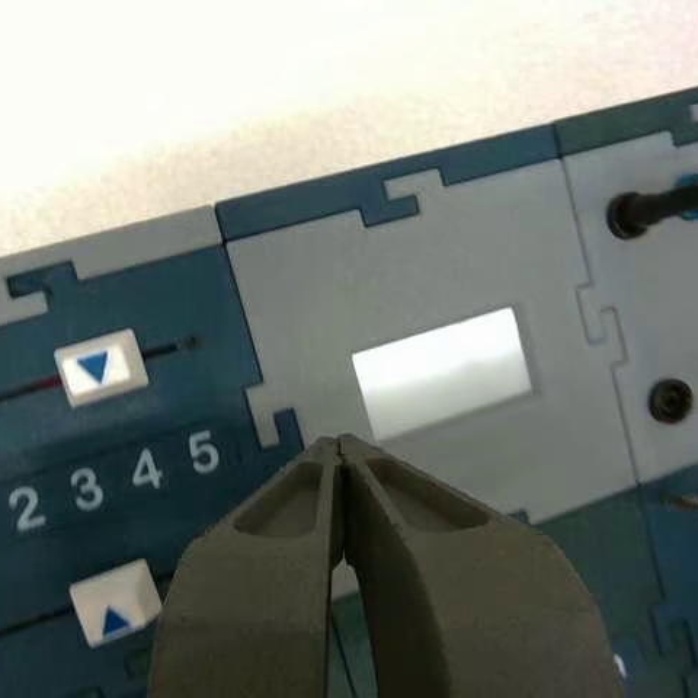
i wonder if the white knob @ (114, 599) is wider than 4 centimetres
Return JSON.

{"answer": false}

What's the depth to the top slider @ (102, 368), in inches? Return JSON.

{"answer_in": 5.6}

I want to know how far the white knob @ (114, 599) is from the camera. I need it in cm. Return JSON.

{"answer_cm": 14.5}

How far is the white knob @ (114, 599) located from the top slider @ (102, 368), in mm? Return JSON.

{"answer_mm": 54}

